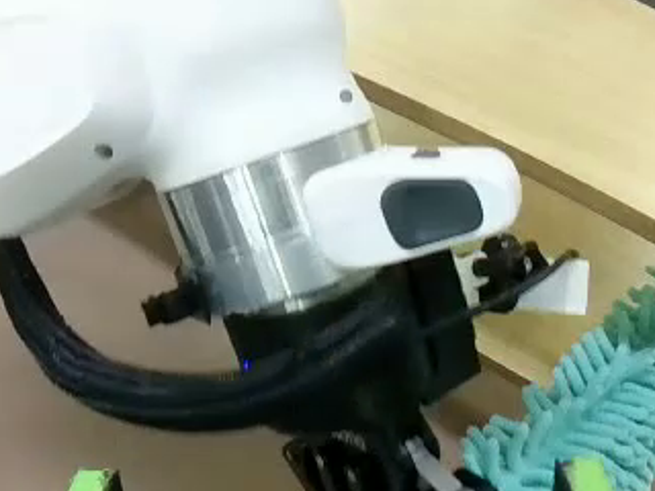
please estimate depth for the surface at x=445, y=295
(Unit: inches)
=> 11 inches
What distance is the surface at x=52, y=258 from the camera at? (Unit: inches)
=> 29 inches
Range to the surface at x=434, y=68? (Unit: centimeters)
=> 40 centimeters
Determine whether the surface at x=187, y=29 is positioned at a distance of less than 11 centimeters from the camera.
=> No
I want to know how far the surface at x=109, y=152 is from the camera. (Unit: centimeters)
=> 25 centimeters
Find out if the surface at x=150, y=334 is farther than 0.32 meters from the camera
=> Yes
